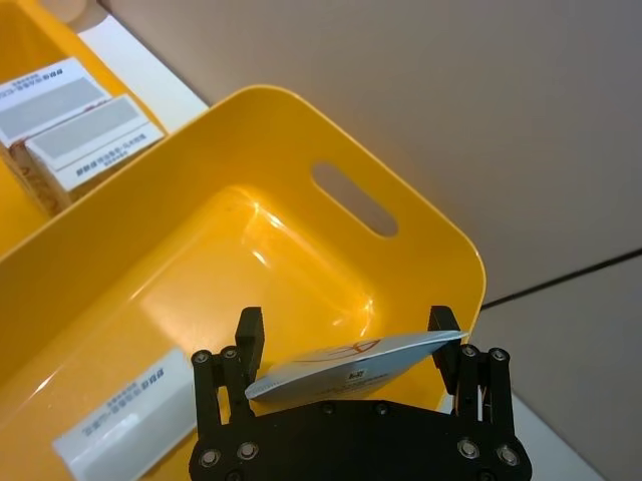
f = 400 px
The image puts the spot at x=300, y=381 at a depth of 13cm.
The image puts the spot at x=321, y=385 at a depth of 14cm.
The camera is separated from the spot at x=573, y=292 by 25cm.
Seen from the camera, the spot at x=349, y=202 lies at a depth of 31cm.
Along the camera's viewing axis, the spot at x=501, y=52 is 19cm out.
